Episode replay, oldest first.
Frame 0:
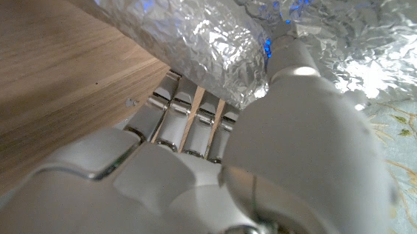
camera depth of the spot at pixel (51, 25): 16.5 cm
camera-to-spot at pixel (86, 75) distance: 20.9 cm
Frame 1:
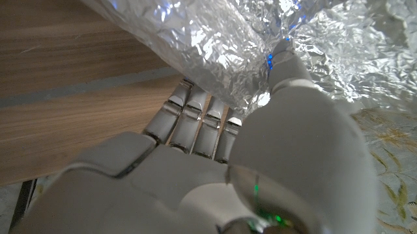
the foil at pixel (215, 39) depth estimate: 8.7 cm
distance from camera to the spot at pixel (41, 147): 33.9 cm
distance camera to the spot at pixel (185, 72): 9.4 cm
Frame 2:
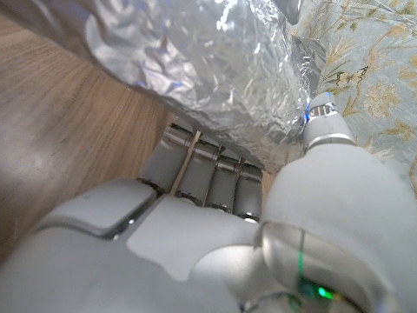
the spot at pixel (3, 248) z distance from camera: 14.4 cm
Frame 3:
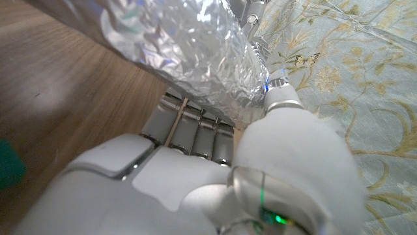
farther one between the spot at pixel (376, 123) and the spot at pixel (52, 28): The spot at pixel (376, 123)
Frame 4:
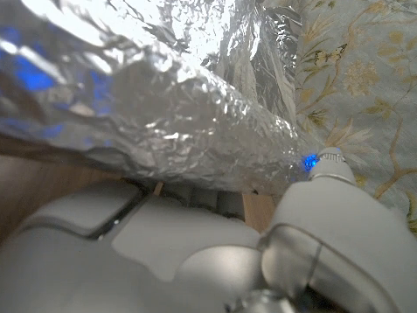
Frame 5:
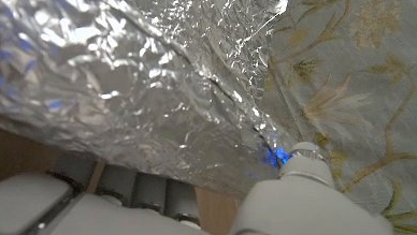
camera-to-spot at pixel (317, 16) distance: 58.2 cm
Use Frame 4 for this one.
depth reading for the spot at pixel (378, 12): 47.8 cm
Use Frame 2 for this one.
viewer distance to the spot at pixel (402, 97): 39.4 cm
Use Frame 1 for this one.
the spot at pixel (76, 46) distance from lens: 20.8 cm
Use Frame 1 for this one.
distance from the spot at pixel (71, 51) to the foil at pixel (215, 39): 24.6 cm
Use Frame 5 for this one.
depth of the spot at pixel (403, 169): 39.3 cm
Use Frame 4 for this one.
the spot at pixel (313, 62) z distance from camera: 57.1 cm
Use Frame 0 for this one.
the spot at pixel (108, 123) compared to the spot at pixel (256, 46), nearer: The spot at pixel (256, 46)
